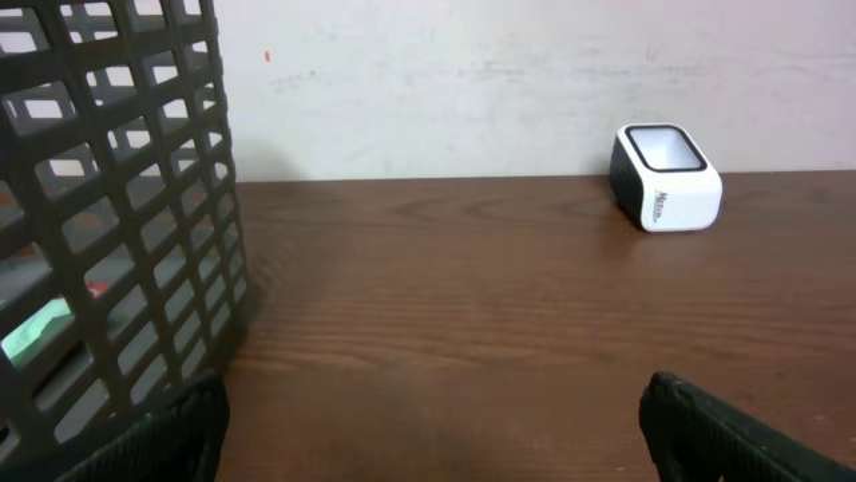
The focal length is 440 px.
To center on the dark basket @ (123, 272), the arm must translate left.
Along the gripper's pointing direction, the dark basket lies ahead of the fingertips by 11.0 centimeters.
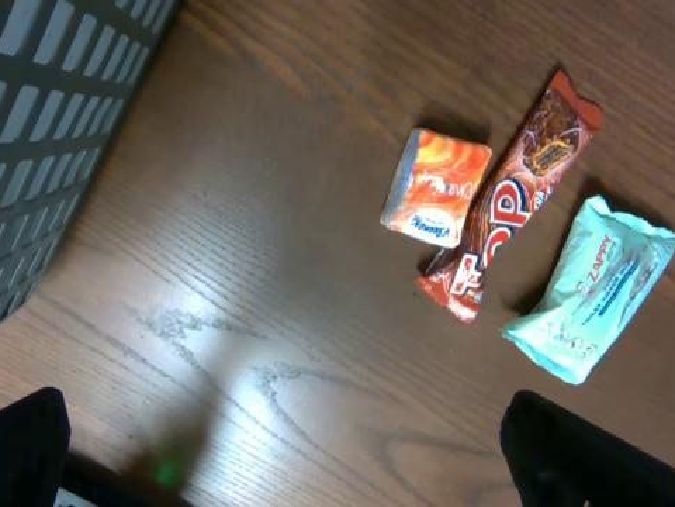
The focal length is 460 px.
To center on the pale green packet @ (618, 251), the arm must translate right.
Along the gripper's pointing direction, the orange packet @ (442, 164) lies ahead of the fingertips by 23.3 centimeters.
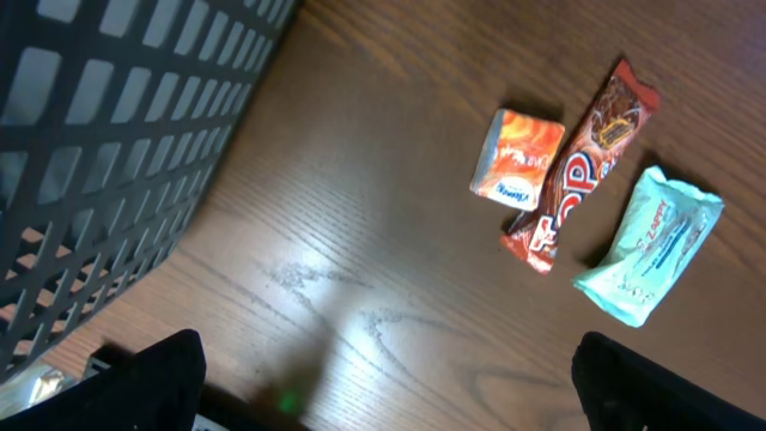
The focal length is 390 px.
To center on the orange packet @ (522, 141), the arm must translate right.
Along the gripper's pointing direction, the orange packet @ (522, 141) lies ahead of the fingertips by 23.3 centimeters.
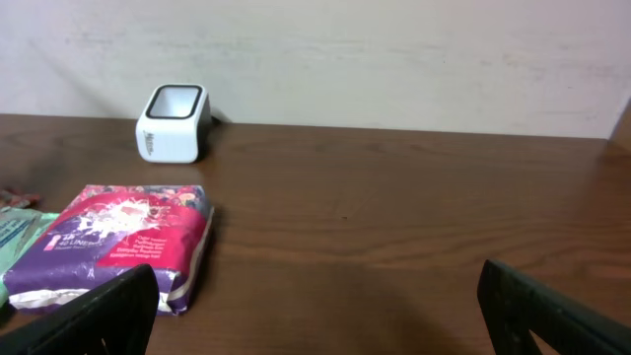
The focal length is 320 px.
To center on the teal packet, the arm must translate left.
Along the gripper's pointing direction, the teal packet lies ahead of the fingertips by 18.3 centimeters.
